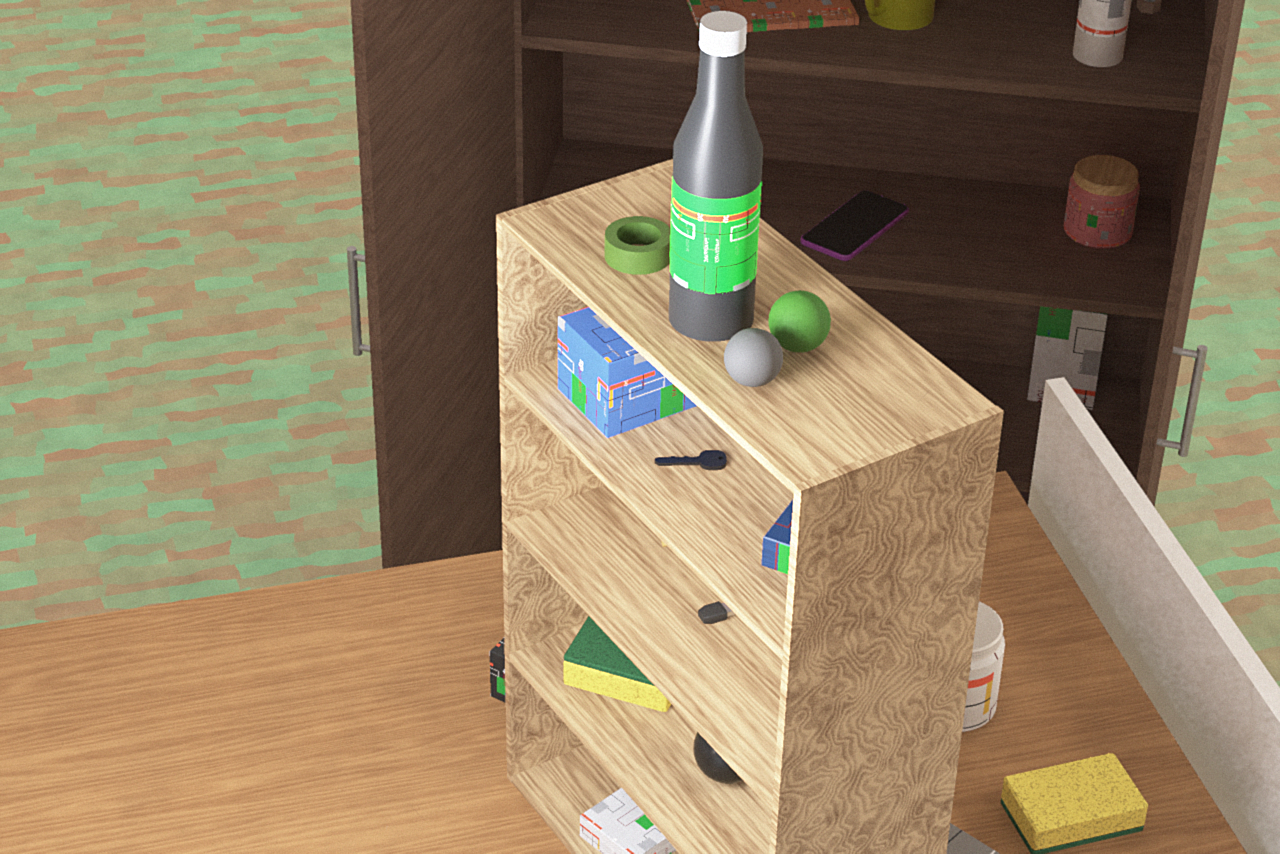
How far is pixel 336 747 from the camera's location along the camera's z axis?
7.359ft

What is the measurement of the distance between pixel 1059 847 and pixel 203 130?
289.5cm

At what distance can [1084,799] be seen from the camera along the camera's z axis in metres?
2.163

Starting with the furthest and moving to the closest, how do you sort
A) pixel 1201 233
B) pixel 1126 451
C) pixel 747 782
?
pixel 1126 451 > pixel 1201 233 > pixel 747 782

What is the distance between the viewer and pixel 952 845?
6.954 ft

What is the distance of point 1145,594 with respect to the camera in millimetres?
2379

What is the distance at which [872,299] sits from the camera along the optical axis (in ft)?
11.541

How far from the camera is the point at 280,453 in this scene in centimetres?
386.3

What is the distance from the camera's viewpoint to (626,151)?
3.420 m

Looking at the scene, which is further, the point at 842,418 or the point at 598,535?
the point at 598,535

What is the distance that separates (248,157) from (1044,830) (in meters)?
2.781

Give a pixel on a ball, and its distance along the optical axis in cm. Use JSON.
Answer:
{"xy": [753, 357], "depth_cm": 167.3}

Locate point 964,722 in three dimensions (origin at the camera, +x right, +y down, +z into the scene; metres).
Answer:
(0.291, 0.265, 2.259)

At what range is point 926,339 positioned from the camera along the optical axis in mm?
3542

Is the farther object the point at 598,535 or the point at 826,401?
the point at 598,535

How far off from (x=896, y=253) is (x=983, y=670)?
3.585ft

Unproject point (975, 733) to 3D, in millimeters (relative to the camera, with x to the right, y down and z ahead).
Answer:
(303, 277, 2272)

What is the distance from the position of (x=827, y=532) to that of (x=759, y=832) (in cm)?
40.2
